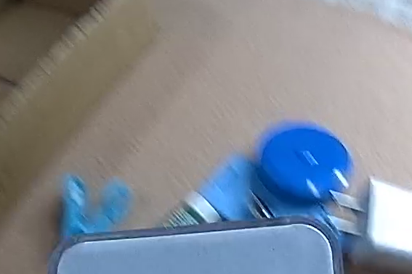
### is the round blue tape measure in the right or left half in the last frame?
right

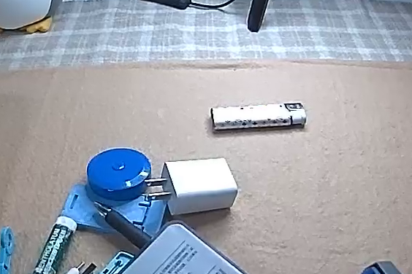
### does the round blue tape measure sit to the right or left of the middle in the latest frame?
left

